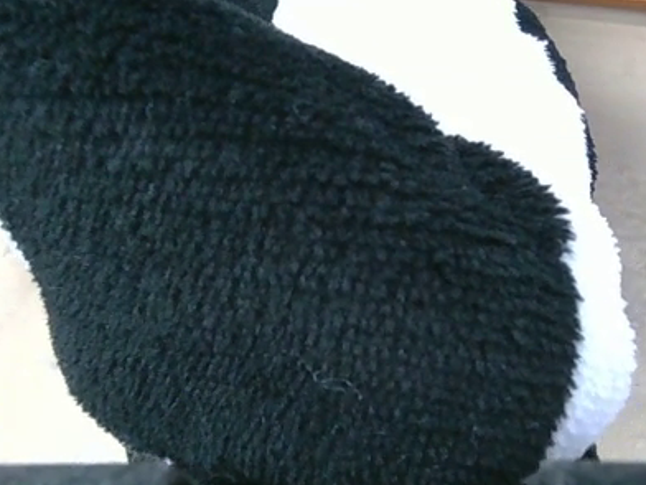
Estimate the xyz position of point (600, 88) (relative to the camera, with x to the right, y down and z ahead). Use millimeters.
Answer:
(166, -92, 378)

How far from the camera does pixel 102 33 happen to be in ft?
0.20

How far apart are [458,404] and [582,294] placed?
0.71 inches

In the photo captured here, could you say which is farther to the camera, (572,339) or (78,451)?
(78,451)

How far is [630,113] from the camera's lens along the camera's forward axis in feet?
1.19

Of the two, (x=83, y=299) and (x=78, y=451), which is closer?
(x=83, y=299)

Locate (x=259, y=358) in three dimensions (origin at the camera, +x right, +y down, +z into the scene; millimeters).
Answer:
(-6, 12, 65)

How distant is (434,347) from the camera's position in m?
0.06

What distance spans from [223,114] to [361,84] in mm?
14

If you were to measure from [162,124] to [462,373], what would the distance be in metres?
0.04

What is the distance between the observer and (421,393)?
2.43 inches

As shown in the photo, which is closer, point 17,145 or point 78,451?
point 17,145

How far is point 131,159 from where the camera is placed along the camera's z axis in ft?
0.21

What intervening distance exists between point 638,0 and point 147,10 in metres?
0.38

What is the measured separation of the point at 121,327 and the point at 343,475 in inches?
1.07

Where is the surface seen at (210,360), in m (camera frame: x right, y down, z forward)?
(-0.011, 0.012, 0.066)

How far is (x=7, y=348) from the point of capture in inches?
20.84

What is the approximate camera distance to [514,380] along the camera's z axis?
0.06 meters

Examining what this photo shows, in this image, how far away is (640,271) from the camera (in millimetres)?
325

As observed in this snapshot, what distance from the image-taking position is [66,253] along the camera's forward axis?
68mm

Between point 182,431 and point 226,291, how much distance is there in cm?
1.7
